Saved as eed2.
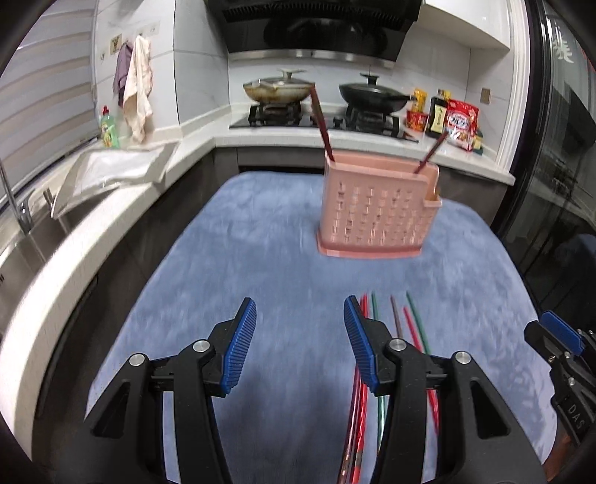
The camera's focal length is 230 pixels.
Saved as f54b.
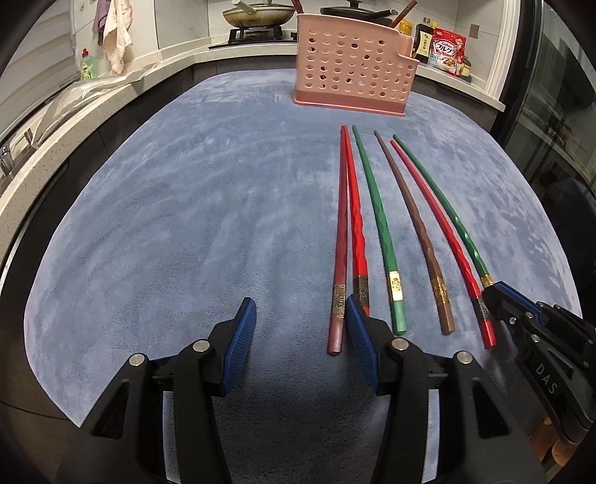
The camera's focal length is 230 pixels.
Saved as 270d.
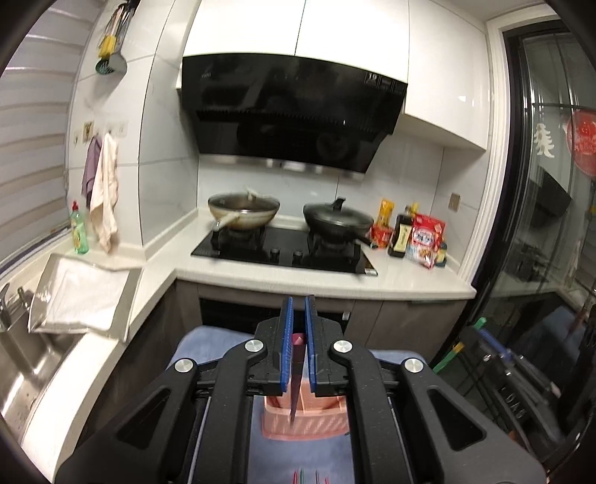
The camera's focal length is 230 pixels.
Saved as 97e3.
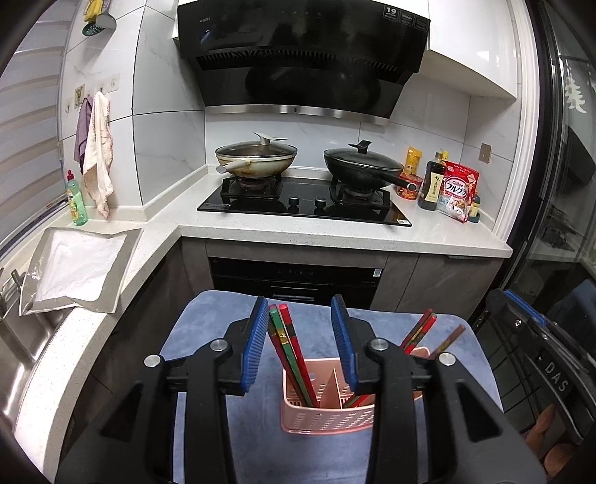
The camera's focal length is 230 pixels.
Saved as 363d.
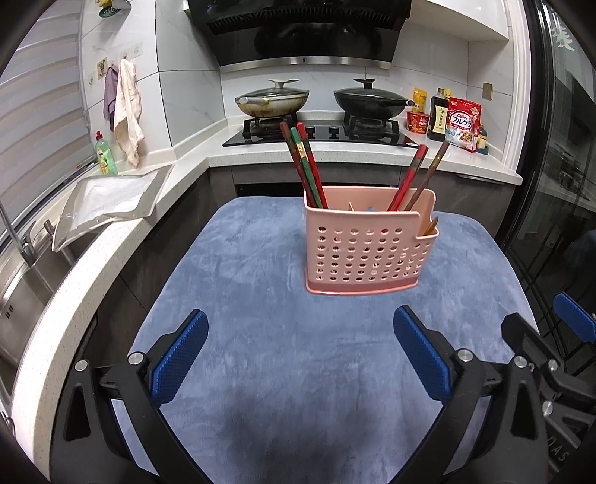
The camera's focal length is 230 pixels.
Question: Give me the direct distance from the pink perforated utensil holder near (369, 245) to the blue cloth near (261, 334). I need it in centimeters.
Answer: Roughly 18.3 centimeters.

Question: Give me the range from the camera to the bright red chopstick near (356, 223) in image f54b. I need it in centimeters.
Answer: Roughly 15.9 centimeters.

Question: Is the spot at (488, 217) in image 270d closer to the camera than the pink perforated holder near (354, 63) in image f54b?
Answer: No.

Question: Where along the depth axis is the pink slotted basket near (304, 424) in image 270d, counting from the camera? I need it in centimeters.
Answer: Roughly 29.8 centimeters.

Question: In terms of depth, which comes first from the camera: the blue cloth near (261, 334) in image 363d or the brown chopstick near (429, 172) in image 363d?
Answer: The brown chopstick.

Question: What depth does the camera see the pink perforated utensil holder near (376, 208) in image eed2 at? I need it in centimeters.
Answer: Roughly 30.1 centimeters.

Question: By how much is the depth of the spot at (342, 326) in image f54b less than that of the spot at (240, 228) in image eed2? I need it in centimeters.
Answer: 28.1 centimeters.

